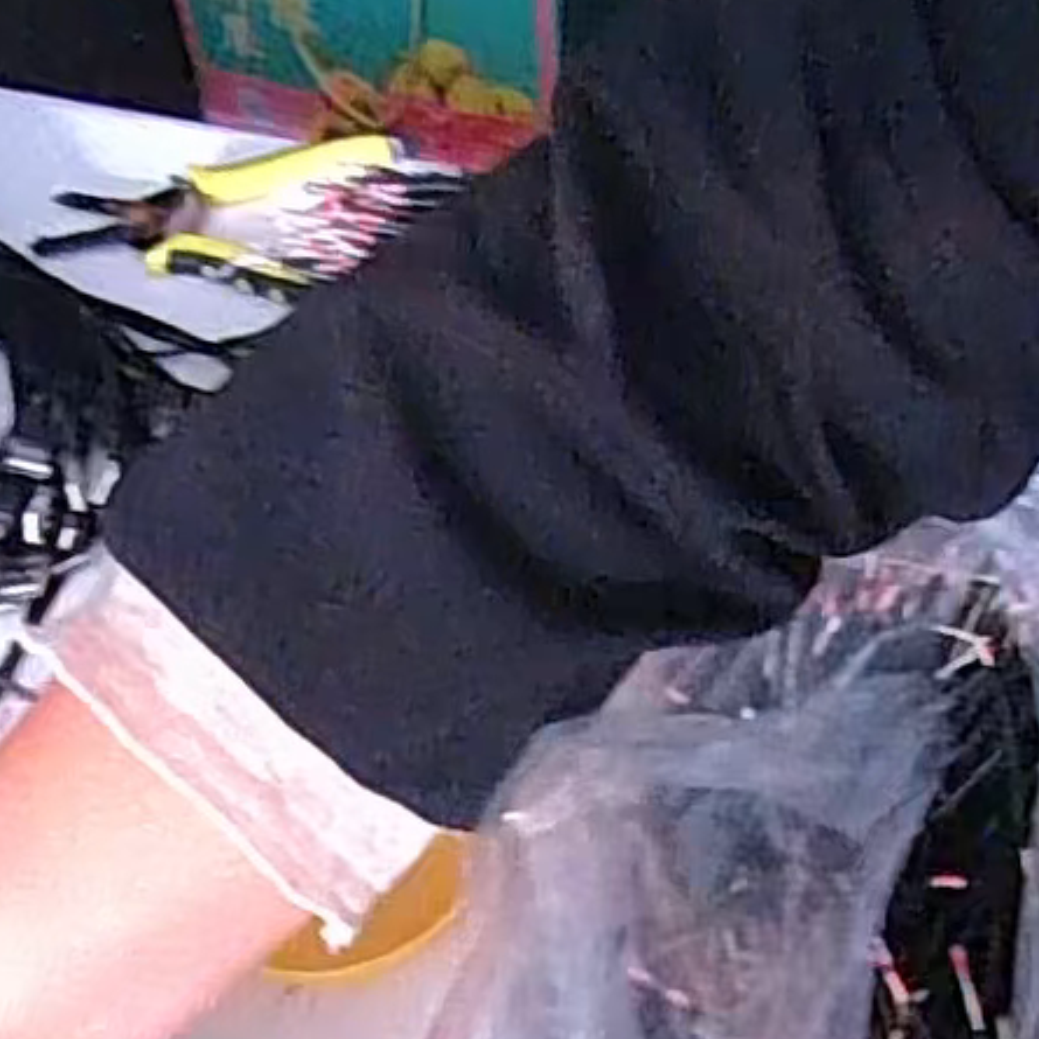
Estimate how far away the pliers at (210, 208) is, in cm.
64.6
